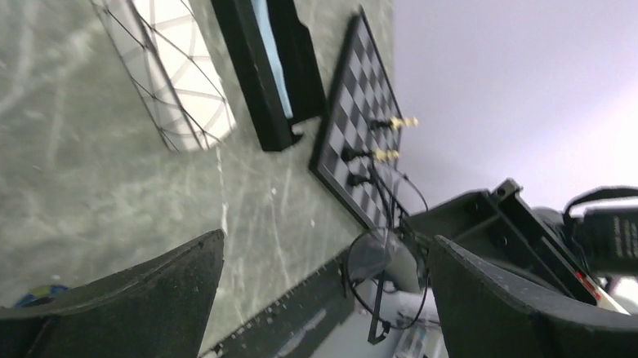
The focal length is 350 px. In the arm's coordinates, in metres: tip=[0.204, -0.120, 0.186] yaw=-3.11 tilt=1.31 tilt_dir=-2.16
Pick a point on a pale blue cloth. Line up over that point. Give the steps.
Pale blue cloth: pixel (271, 49)
Where the gripper would land: (76, 224)
Gap right in the picture ≈ 0.176 m
Gap up in the picture ≈ 0.181 m
Picture right, in the arm's axes = (cos(yaw), sin(yaw)) = (cos(-3.11), sin(-3.11)) = (-1.000, -0.032)
Picture up, in the arm's axes = (-sin(yaw), cos(yaw)) = (0.032, -1.000)
Move = gap right × picture right + gap up × picture up = 0.176 × (-1.000, -0.032) + 0.181 × (0.032, -1.000) = (-0.170, -0.187) m
Target = tip + move = (0.204, -0.120) + (-0.170, -0.187) = (0.034, -0.307) m
Distance to move = √((-0.170)² + (-0.187)²) = 0.253 m
Lined up before the move (within 0.02 m)? 0.253 ≥ 0.02, so no
